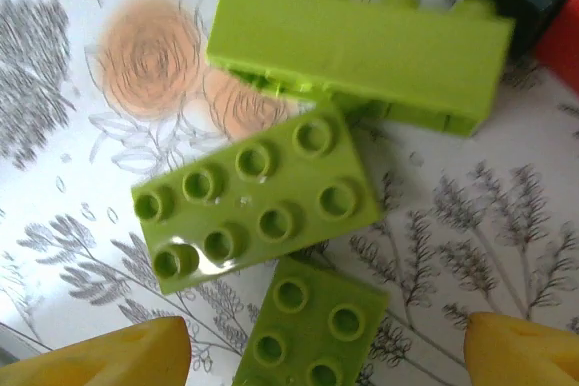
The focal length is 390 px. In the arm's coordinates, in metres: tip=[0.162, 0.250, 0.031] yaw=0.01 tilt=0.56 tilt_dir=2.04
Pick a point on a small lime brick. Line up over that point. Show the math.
Small lime brick: at (306, 346)
Going straight down, the gripper lands at: (334, 327)
Offset right in the picture ~ -0.008 m
Offset up in the picture ~ -0.006 m
Picture right, in the arm's axes = (cos(yaw), sin(yaw)) = (cos(0.01), sin(0.01)) = (1.000, 0.010)
Picture up, in the arm's axes = (-sin(yaw), cos(yaw)) = (-0.010, 1.000)
Move = offset right * picture right + offset up * picture up = -0.008 * (1.000, 0.010) + (-0.006) * (-0.010, 1.000) = (-0.008, -0.006) m
Goal = tip + move = (0.162, 0.250) + (-0.008, -0.006) = (0.154, 0.244) m
Distance to move = sqrt((-0.008)**2 + (-0.006)**2) = 0.010 m
Lined up to begin with (within 0.02 m)? 0.010 < 0.02, so yes
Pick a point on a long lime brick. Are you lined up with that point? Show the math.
Long lime brick: at (360, 52)
Going straight down, the gripper lands at: (334, 327)
Offset right in the picture ~ 0.012 m
Offset up in the picture ~ 0.062 m
Picture right, in the arm's axes = (cos(yaw), sin(yaw)) = (cos(0.01), sin(0.01)) = (1.000, 0.010)
Picture up, in the arm's axes = (-sin(yaw), cos(yaw)) = (-0.010, 1.000)
Move = offset right * picture right + offset up * picture up = 0.012 * (1.000, 0.010) + 0.062 * (-0.010, 1.000) = (0.011, 0.062) m
Goal = tip + move = (0.162, 0.250) + (0.011, 0.062) = (0.173, 0.312) m
Distance to move = sqrt(0.011**2 + 0.062**2) = 0.063 m
Lined up (within 0.02 m)? 0.063 >= 0.02, so no
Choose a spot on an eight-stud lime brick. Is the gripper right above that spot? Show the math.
Eight-stud lime brick: at (255, 202)
Going straight down, the gripper lands at: (334, 327)
Offset right in the picture ~ -0.018 m
Offset up in the picture ~ 0.032 m
Picture right, in the arm's axes = (cos(yaw), sin(yaw)) = (cos(0.01), sin(0.01)) = (1.000, 0.010)
Picture up, in the arm's axes = (-sin(yaw), cos(yaw)) = (-0.010, 1.000)
Move = offset right * picture right + offset up * picture up = -0.018 * (1.000, 0.010) + 0.032 * (-0.010, 1.000) = (-0.018, 0.032) m
Goal = tip + move = (0.162, 0.250) + (-0.018, 0.032) = (0.144, 0.282) m
Distance to move = sqrt((-0.018)**2 + 0.032**2) = 0.037 m
Lined up (within 0.02 m)? 0.037 >= 0.02, so no
